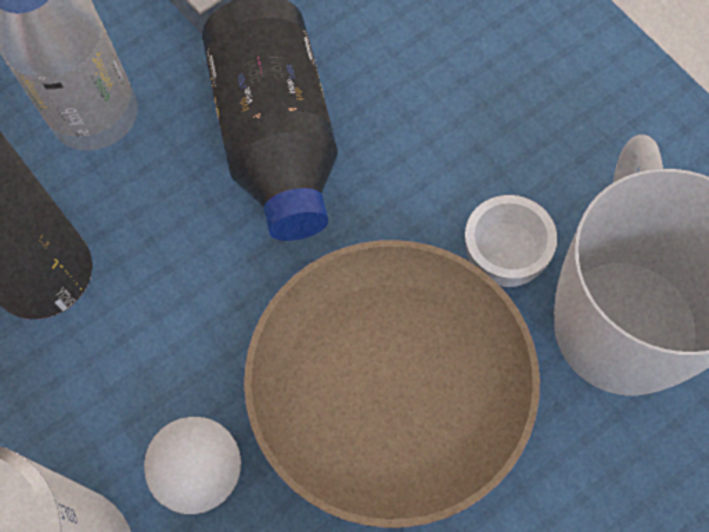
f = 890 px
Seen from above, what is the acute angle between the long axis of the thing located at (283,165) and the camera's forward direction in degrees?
8
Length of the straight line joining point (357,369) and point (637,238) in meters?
0.150
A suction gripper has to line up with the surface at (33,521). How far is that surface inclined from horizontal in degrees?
0
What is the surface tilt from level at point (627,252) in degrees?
81
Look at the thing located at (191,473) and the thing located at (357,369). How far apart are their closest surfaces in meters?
0.010
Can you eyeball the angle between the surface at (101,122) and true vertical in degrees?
0
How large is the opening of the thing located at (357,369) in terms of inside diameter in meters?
0.128
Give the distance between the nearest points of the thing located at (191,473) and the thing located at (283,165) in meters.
0.095
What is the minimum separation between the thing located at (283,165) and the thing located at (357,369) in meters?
0.017
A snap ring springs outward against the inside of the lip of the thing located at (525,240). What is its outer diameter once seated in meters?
0.036
